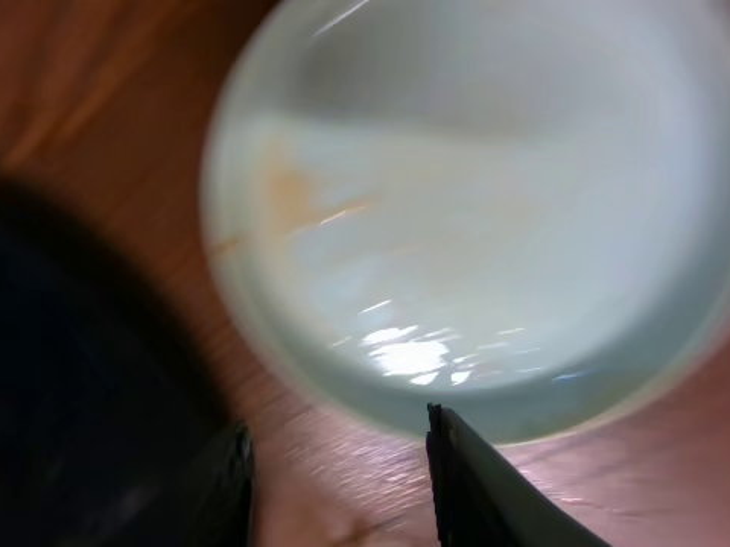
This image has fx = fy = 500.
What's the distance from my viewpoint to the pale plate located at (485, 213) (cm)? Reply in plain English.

The pale plate located at (485, 213) sits 19.8 cm from the camera.

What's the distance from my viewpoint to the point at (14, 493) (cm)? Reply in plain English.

The point at (14, 493) sits 24.0 cm from the camera.

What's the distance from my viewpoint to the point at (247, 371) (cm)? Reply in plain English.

The point at (247, 371) sits 22.0 cm from the camera.

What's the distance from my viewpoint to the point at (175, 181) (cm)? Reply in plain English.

The point at (175, 181) sits 20.4 cm from the camera.

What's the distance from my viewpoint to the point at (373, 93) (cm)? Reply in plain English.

The point at (373, 93) sits 19.0 cm from the camera.

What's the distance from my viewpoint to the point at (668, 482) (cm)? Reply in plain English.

The point at (668, 482) sits 22.0 cm from the camera.

